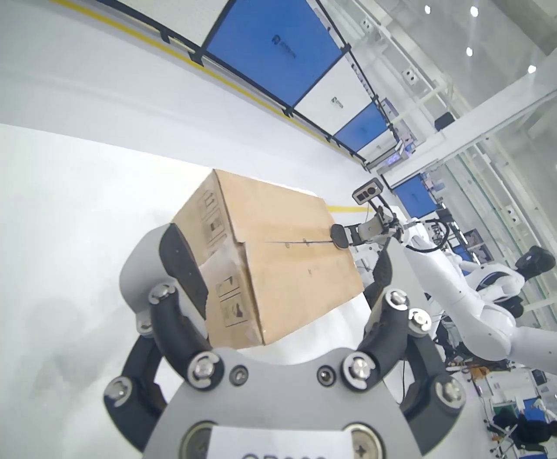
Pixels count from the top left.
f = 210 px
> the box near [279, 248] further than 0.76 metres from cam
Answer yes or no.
No
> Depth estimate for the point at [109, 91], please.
1.13 metres
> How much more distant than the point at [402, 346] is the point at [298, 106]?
2.96 metres
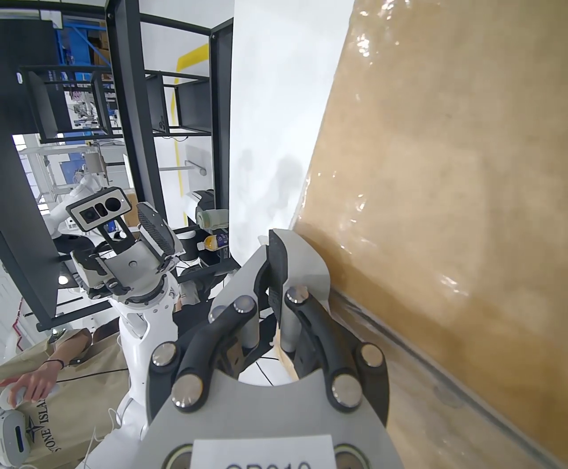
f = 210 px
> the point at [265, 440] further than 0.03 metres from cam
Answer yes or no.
Yes
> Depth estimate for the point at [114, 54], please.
0.53 metres
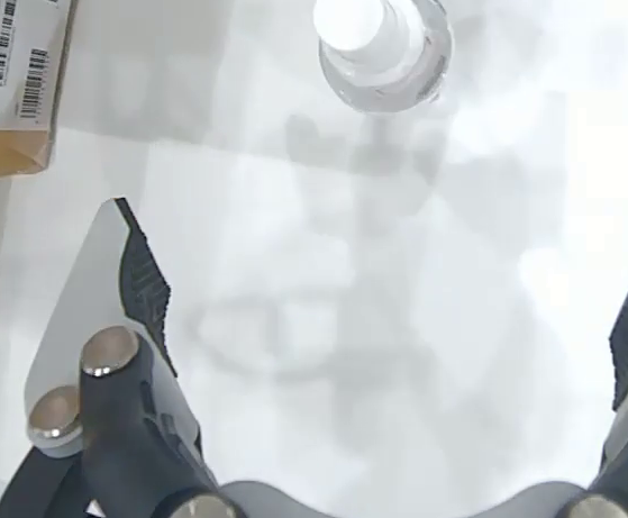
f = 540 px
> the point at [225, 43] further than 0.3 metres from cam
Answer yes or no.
No
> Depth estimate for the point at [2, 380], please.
0.34 metres
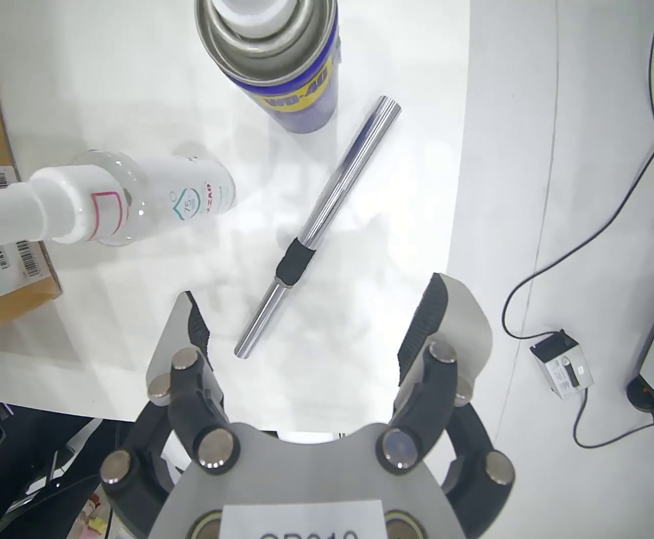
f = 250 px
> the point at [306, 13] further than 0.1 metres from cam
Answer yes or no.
No
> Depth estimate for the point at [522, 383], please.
0.91 metres
